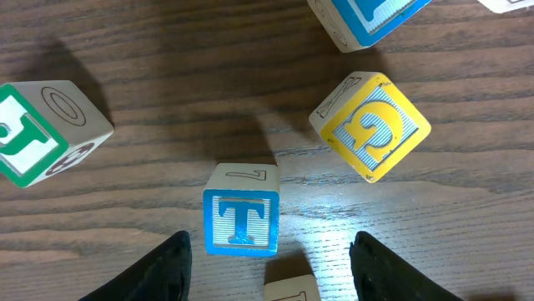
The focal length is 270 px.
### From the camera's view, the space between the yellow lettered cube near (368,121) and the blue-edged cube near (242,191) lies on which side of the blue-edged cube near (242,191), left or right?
right

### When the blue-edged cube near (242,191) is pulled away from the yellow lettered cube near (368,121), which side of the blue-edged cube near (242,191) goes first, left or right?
left

